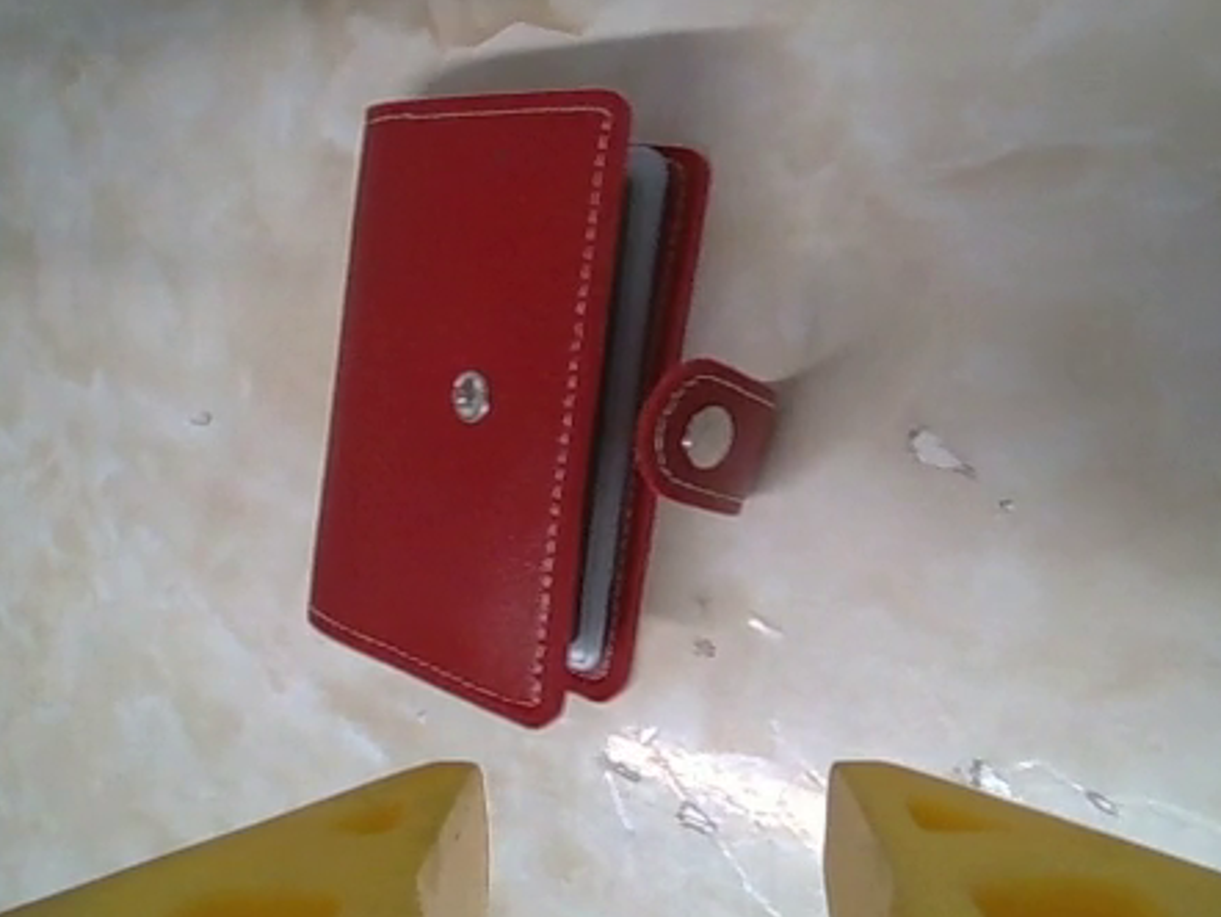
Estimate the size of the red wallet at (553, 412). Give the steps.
Actual size ≈ 10.3 cm
Edge pixels: (518, 718), (590, 92)
Size in pixels = √((590 - 518)² + (718 - 92)²) = 630 px
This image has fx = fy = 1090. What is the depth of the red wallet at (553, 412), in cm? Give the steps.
Depth = focal length × actual size / size in pixels = 1090 × 10.3 / 630 = 17.8 cm
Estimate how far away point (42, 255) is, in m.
0.300
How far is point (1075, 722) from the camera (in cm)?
16.5
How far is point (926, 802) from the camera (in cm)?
8.1
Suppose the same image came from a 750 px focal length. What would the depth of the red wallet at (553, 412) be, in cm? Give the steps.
Depth = focal length × actual size / size in pixels = 750 × 10.3 / 630 = 12.3 cm
